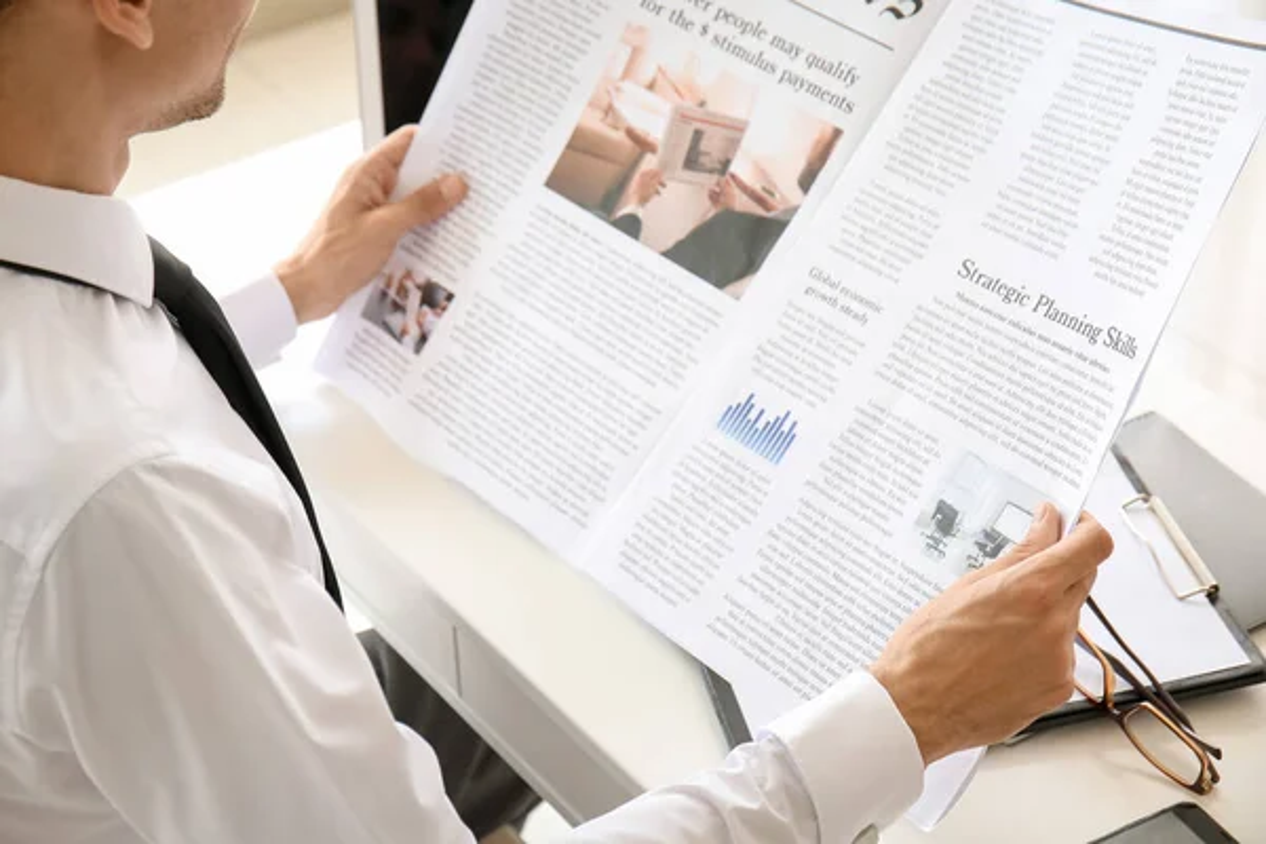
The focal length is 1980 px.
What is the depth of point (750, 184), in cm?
121.1
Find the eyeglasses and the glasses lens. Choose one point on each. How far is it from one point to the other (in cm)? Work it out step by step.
Eyeglasses: at (1148, 714), depth ≈ 113.1 cm
Glasses lens: at (1163, 745), depth ≈ 112.0 cm
Gap in the image plane ≈ 1.7 cm
Depth gap = 113.1 - 112.0 = 1.1 cm
Total distance = √(gap in the image plane² + depth gap²) = √(1.7² + 1.1²) = 2.0 cm
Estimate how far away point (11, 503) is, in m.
0.949
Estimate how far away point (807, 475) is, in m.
1.136
